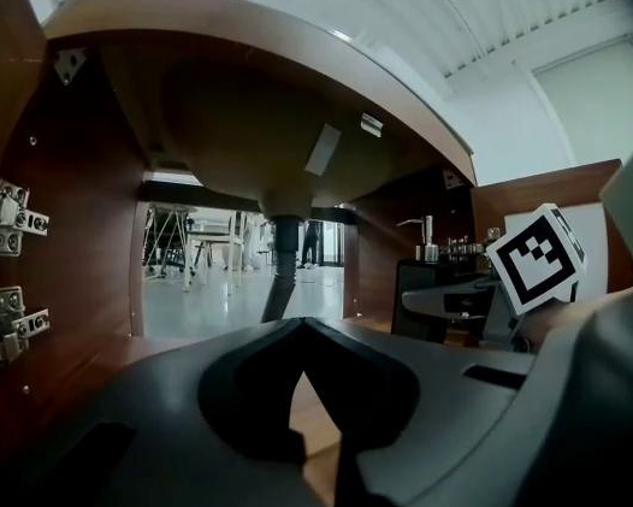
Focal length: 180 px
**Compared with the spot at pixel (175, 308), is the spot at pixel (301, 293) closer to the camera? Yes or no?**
no

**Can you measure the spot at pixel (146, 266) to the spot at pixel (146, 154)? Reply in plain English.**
The actual distance between the spot at pixel (146, 266) and the spot at pixel (146, 154) is close to 2.001 m.

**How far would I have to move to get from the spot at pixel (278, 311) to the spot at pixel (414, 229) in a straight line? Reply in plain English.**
The actual distance between the spot at pixel (278, 311) and the spot at pixel (414, 229) is close to 0.337 m.

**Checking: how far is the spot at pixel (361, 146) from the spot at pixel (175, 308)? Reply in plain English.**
Going straight from the spot at pixel (361, 146) to the spot at pixel (175, 308) covers 1.052 m.

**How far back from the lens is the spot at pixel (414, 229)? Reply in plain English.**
The distance between the camera and the spot at pixel (414, 229) comes out to 0.393 m.

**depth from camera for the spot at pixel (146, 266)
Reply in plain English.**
The spot at pixel (146, 266) sits 1.514 m from the camera.

